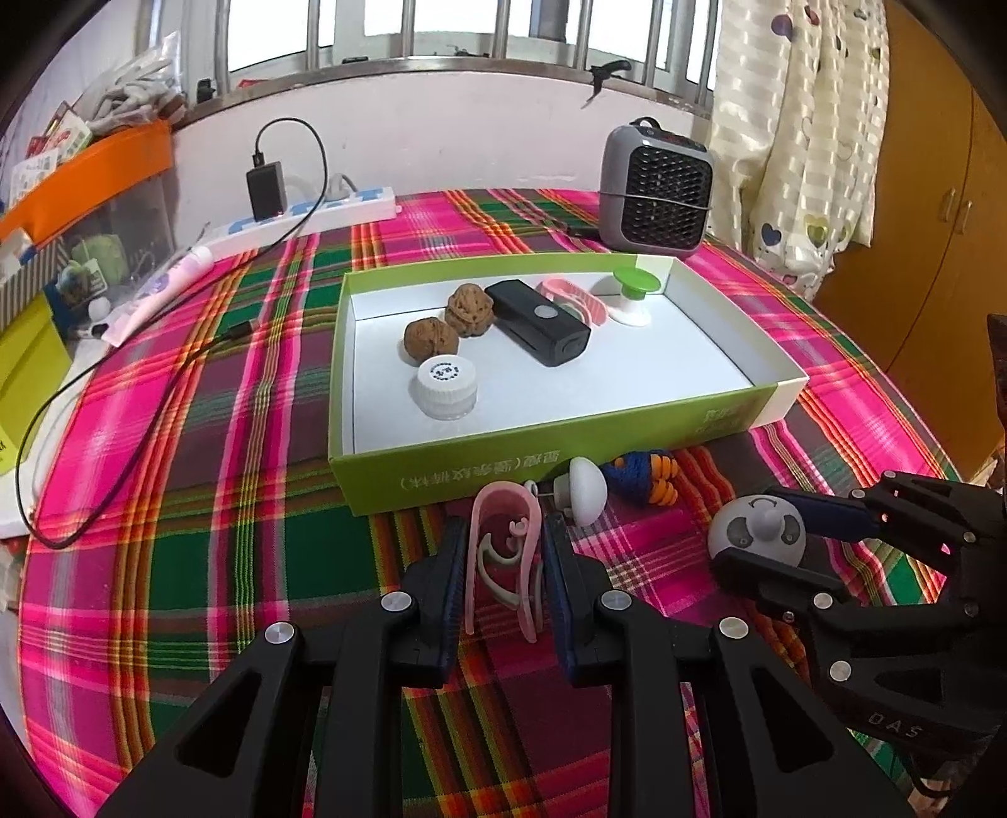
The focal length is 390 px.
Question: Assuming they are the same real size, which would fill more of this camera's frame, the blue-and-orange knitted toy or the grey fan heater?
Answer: the blue-and-orange knitted toy

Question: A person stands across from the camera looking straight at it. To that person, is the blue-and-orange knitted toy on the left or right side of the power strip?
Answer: left

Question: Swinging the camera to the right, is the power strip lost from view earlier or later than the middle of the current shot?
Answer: earlier

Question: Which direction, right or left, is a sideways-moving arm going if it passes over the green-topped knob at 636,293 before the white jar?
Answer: left

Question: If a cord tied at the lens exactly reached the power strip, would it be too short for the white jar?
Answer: no

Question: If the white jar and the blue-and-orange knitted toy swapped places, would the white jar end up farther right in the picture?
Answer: yes

